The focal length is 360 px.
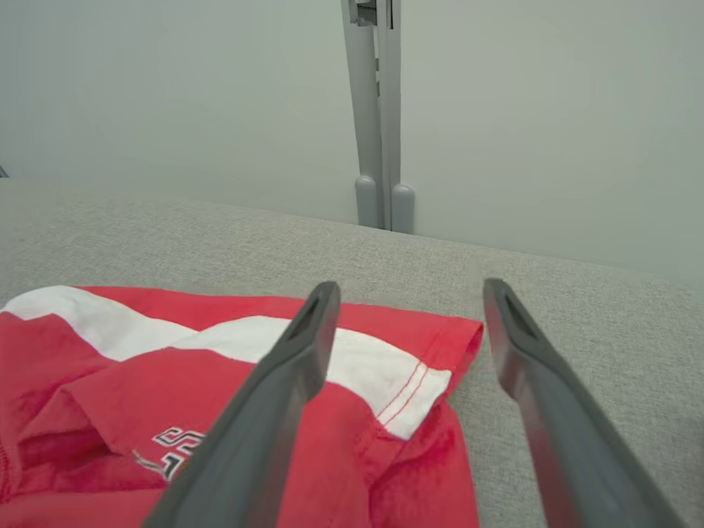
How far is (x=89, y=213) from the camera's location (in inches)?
15.65

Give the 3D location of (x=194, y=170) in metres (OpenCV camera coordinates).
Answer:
(-0.316, -0.191, 0.773)

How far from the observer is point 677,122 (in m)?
0.393

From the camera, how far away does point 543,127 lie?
0.460m

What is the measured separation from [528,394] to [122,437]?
15.7 cm

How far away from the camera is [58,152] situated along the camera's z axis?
881mm

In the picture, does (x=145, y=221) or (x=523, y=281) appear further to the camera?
(x=145, y=221)

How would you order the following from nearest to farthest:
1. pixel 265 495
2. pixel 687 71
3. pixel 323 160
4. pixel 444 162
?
pixel 265 495 < pixel 687 71 < pixel 444 162 < pixel 323 160

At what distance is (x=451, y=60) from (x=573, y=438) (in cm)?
49.7

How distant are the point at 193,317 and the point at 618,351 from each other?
0.279m

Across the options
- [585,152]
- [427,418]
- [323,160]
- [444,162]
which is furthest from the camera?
[323,160]

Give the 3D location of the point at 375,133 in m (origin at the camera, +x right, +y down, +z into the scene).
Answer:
(0.038, -0.207, 0.572)

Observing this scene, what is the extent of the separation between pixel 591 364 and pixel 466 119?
0.387 m

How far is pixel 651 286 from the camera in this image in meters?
0.266

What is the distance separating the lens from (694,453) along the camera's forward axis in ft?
0.562

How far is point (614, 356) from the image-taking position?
21.8 cm

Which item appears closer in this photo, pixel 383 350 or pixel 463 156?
pixel 383 350

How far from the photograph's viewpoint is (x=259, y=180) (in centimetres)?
72.7

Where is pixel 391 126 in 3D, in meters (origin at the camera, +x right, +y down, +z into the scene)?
(0.061, -0.210, 0.546)

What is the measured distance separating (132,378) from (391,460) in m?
0.122

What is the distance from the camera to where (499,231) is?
59.7cm

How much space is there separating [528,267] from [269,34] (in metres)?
0.486
